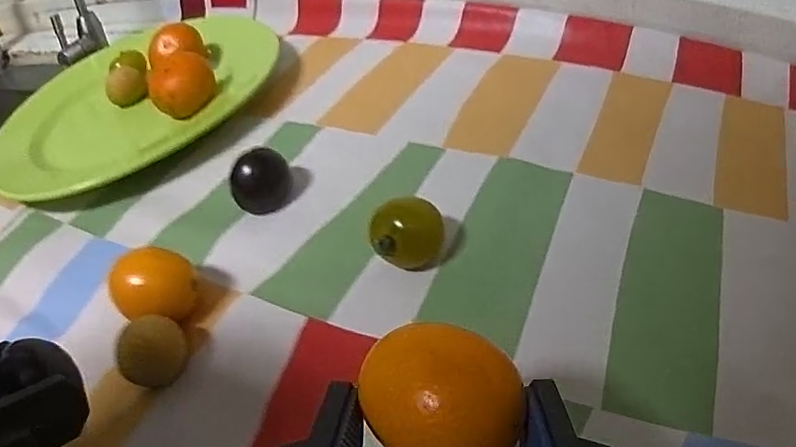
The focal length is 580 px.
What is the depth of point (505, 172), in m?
0.262
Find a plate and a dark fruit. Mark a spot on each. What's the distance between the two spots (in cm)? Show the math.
Plate: at (65, 141), depth ≈ 32.3 cm
Dark fruit: at (262, 175), depth ≈ 24.4 cm
Difference in the image plane ≈ 17.7 cm
Depth difference = 32.3 − 24.4 = 7.9 cm
Straight-line distance = √(difference in the image plane² + depth difference²) = √(17.7² + 7.9²) = 19.4 cm
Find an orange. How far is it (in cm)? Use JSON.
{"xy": [439, 394], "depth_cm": 10.2}
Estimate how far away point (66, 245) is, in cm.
25.2
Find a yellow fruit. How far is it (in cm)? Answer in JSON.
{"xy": [153, 348], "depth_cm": 18.0}
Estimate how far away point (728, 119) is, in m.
0.284
